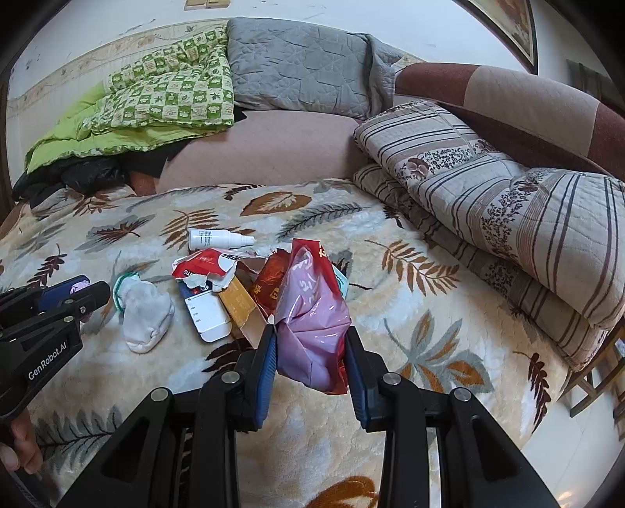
**How much extra distance from the camera does the green checked quilt seen at <164, 94> have compared with the crumpled pink-and-red plastic bag seen at <313, 324>, in centimetres?**
roughly 30.1 cm

**If you measured from the camera, would point <358, 254> or point <371, 207> be closer?**
point <358, 254>

**I'm trying to figure out if point <303, 67> or point <474, 321> is closer to the camera. Which?**
point <474, 321>

**Depth estimate for point <323, 449>, please. (Unit: centimetres)**
roughly 14.3 cm

**From where this photo was taken, how far away is point <211, 262>, in centimetres?**
roughly 22.5 cm

**How far is point <443, 198> from me, looking through this camera, in centimetres?**
roughly 36.9 cm

**how far is it the crumpled pink-and-red plastic bag seen at <313, 324> to the green checked quilt seen at <164, 94>
(Unit: centimetres)**
roughly 67.0 cm

